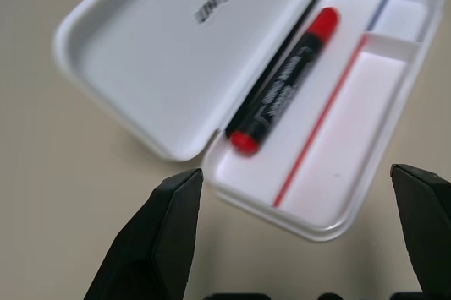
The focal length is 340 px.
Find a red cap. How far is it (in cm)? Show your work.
Position in the image: (322, 28)
Edges: (316, 17), (334, 29)
Size in pixels = √((334 − 316)² + (29 − 17)²) = 22 px
True size ≈ 1.5 cm
Depth = focal length × true size / size in pixels = 340 × 1.5 / 22 = 23.2 cm
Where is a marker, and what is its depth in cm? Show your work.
Position in the image: (272, 104)
Edges: (275, 72), (297, 88)
Size in pixels = √((297 − 275)² + (88 − 72)²) = 27 px
True size ≈ 1.7 cm
Depth = focal length × true size / size in pixels = 340 × 1.7 / 27 = 21.4 cm
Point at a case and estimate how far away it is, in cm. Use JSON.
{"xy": [170, 43], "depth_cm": 17.1}
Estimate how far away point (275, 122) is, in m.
0.200
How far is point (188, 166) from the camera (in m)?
0.196
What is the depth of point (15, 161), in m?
0.207
